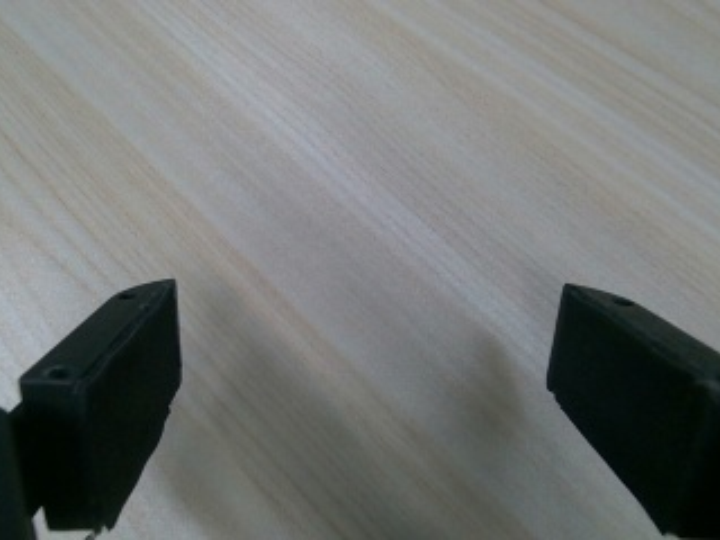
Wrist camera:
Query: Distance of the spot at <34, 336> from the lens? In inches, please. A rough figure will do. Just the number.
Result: 4
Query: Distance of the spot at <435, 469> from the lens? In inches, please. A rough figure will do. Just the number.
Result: 4
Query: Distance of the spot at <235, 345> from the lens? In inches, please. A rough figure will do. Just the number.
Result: 5
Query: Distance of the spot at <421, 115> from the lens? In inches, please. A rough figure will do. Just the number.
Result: 5
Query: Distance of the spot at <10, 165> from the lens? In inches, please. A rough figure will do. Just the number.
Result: 5
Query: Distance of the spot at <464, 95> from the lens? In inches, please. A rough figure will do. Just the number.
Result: 6
